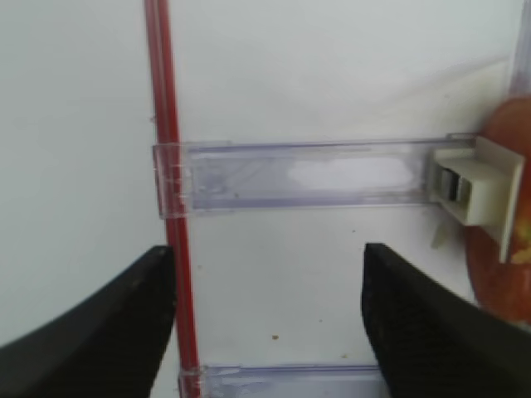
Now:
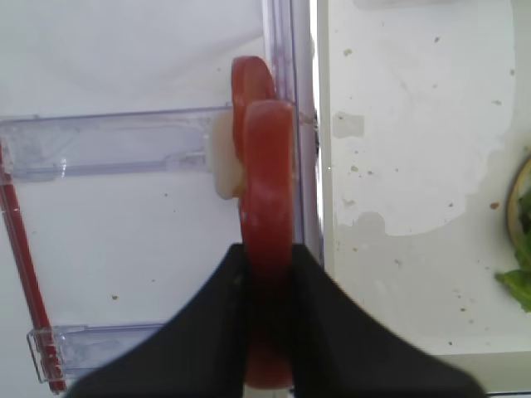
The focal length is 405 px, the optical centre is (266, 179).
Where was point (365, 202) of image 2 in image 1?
out of view
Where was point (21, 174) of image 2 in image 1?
[200, 205]
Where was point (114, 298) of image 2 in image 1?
[275, 337]
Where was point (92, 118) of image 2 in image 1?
[289, 146]
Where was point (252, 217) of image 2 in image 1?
moved
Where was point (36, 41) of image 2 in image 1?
[241, 58]
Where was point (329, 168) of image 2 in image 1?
out of view
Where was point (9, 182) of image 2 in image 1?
[183, 214]
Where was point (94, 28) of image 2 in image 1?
[311, 47]
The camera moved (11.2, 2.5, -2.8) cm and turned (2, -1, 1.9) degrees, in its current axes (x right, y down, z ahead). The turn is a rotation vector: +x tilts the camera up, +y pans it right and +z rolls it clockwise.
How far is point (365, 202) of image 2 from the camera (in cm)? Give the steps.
In image 1: out of view, so can't triangulate
Depth by eye: about 23.6 cm
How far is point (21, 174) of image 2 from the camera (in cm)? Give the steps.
In image 1: (200, 205)
Lens distortion: small
With the camera's turn undone = (200, 205) rotated by (-2, 1, -1.9) degrees = (208, 221)
Parallax in x = 208 - 21 = 187 px
Pixels from centre = 208 - 266 = -58 px
Depth = (focal length * move right - pixels from centre * move ahead) / parallax = (405 * 11.2 - (-58) * (-2.8)) / 187 = (4536 - 162.4) / 187 = 4373.6 / 187 = 23.4 cm
